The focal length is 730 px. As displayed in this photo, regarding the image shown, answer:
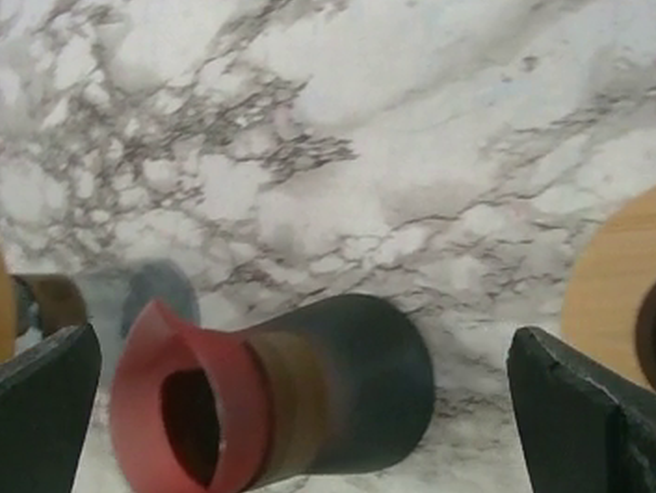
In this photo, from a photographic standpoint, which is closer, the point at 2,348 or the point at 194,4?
the point at 2,348

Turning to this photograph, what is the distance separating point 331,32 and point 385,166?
0.085 meters

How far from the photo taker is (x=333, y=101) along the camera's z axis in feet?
1.311

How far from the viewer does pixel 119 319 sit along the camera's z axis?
1.714 ft

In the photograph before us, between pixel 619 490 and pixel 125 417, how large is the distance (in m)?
0.252

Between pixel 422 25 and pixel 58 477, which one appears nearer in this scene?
pixel 58 477

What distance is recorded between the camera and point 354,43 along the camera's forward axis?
392 millimetres

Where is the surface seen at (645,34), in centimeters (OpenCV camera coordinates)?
(13.0, -8.6, 29.6)

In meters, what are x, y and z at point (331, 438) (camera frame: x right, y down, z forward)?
(0.002, 0.080, 0.306)

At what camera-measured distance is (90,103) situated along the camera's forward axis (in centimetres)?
55.3

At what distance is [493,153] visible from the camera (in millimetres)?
338

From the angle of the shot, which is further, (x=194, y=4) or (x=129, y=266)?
(x=129, y=266)

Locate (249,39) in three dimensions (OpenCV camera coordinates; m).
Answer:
(-0.047, -0.125, 0.443)

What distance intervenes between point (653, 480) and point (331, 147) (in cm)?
32.9

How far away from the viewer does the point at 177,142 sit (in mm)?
485

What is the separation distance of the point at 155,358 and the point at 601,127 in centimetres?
21.3

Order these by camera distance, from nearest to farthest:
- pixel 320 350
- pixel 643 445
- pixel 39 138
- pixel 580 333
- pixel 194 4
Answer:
pixel 643 445 < pixel 580 333 < pixel 320 350 < pixel 194 4 < pixel 39 138

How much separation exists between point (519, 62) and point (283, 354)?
169 mm

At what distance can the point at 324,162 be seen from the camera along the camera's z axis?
1.324 feet

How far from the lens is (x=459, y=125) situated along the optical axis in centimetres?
34.9

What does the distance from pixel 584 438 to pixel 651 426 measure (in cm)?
1.6

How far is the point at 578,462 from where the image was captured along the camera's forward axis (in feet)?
0.354

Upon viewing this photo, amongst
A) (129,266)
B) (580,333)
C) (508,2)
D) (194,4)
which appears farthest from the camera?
(129,266)
